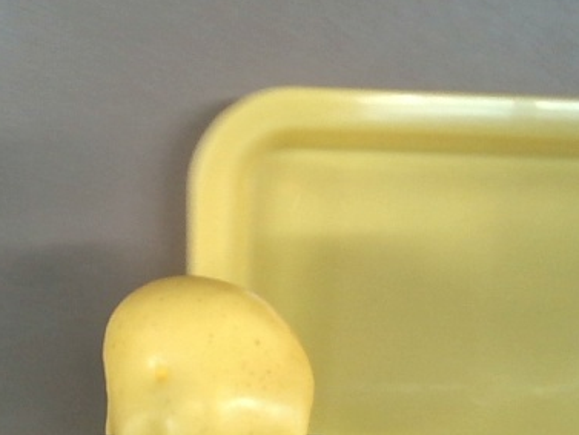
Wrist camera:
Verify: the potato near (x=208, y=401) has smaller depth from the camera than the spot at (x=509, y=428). yes
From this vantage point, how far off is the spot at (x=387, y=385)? 26.4 centimeters
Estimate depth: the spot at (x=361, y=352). 25.9 centimeters
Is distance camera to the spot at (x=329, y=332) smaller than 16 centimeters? no
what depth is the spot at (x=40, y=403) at 25.1 centimeters
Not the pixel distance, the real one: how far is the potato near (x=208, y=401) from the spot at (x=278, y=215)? 12.6 centimeters
